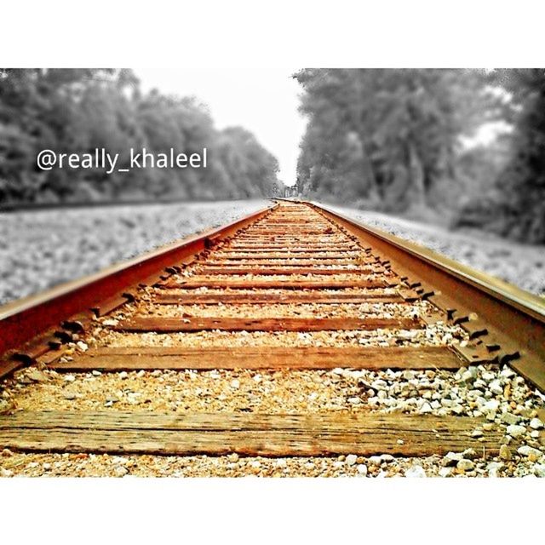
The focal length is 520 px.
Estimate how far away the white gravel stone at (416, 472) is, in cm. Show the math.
Edges: (404, 473), (425, 473)
Physical size ≈ 4.9 cm
Size in the image = 425 − 404 = 21 px
Distance = focal length × physical size / size in the image = 520 × 4.9 / 21 = 121.3 cm
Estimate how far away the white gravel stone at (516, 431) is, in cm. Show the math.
Edges: (506, 430), (526, 431)
Physical size ≈ 5.1 cm
Size in the image = √((526 − 506)² + (431 − 430)²) = 20 px
Distance = focal length × physical size / size in the image = 520 × 5.1 / 20 = 132.6 cm
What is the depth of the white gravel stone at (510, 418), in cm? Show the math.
Edges: (501, 415), (517, 423)
Physical size ≈ 5.0 cm
Size in the image = √((517 − 501)² + (423 − 415)²) = 18 px
Distance = focal length × physical size / size in the image = 520 × 5.0 / 18 = 144.4 cm
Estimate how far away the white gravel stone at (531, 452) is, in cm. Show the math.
Edges: (520, 446), (540, 458)
Physical size ≈ 5.8 cm
Size in the image = √((540 − 520)² + (458 − 446)²) = 23 px
Distance = focal length × physical size / size in the image = 520 × 5.8 / 23 = 131.1 cm
